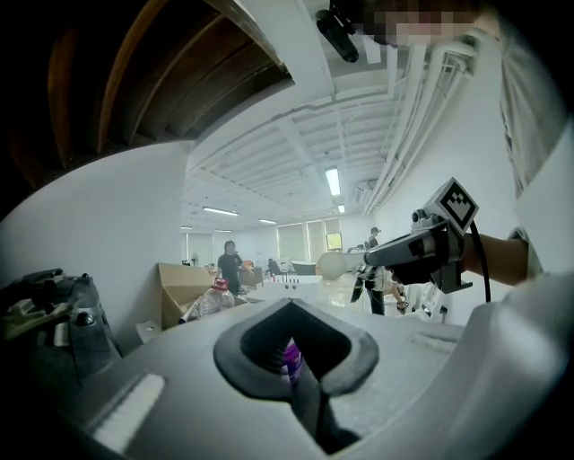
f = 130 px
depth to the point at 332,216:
477 cm.
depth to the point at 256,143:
165 cm.
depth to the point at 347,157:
200 cm.
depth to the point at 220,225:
484 cm.
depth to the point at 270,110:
95 cm.
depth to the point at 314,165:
192 cm.
